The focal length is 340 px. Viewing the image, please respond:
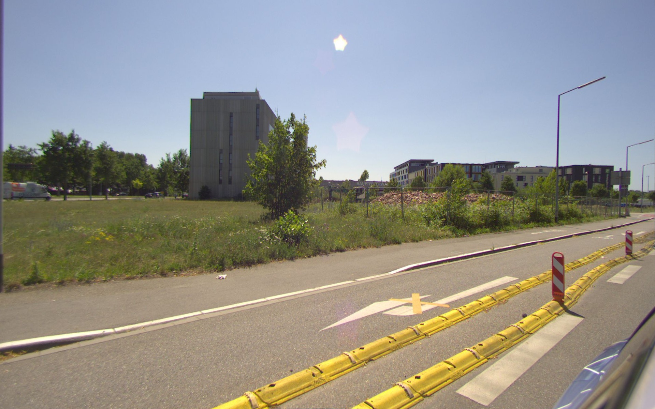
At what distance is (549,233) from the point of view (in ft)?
50.6

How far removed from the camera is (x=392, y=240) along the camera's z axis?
36.1 feet

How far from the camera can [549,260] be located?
875cm

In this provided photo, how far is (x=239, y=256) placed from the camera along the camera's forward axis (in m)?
7.39

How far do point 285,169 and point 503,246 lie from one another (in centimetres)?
1070

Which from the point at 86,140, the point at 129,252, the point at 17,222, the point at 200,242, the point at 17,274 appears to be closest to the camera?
the point at 17,274

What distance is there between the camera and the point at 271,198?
15064mm

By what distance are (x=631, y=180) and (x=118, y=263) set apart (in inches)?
1853

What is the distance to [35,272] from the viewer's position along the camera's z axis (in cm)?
534

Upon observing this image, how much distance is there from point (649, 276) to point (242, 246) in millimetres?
8635

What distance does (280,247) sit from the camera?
8.20 m

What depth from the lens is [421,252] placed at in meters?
9.23

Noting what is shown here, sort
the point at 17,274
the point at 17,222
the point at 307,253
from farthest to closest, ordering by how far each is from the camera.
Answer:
the point at 17,222 > the point at 307,253 > the point at 17,274

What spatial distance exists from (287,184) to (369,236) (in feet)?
25.9

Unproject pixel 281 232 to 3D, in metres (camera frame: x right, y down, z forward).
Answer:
(-1.03, 0.76, 8.39)

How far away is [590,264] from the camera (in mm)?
8261

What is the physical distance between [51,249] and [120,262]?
2.03 m

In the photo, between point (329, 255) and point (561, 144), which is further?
point (561, 144)

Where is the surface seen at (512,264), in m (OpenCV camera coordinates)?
(4.52, 1.48, 8.09)

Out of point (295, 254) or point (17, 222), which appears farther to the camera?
point (17, 222)

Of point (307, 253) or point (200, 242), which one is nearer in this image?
point (200, 242)

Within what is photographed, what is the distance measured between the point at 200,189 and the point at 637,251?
7539 cm

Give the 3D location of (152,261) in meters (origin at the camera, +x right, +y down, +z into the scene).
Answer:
(-3.35, 1.16, 6.65)
